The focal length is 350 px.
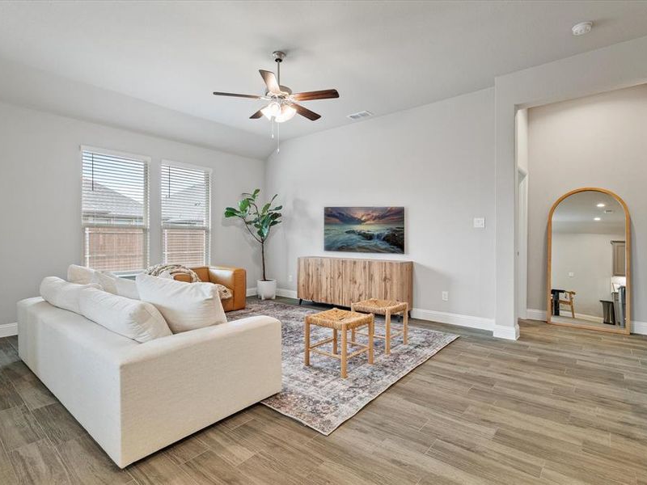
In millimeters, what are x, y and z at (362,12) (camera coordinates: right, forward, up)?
(323, 2943, 1920)

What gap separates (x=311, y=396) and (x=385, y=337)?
143cm

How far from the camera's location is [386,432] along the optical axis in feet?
7.19

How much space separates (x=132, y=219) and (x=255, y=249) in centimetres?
242

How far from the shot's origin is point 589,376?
3.11 m

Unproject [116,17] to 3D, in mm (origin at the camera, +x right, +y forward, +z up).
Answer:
(-1736, 2906, 1889)

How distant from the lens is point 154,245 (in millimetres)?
5485

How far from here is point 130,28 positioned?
3.07m

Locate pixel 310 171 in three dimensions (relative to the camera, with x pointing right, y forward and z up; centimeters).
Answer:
(-24, 644, 130)

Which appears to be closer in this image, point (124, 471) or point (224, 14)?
point (124, 471)

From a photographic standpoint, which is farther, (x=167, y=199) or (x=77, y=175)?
(x=167, y=199)

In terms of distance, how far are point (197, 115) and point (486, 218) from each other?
441 centimetres

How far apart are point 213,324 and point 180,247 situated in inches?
156

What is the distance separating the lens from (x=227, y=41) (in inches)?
130

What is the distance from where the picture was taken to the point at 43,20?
9.58ft

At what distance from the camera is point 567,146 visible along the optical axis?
194 inches

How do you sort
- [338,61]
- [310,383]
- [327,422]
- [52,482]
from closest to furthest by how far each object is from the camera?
[52,482]
[327,422]
[310,383]
[338,61]

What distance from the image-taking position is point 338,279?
5519mm

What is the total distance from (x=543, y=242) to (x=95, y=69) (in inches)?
240

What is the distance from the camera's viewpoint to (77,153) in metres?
4.62

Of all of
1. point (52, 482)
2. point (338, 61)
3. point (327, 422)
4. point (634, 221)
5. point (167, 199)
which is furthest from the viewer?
point (167, 199)

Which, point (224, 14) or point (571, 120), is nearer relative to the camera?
point (224, 14)

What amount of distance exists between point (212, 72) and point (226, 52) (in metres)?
0.51
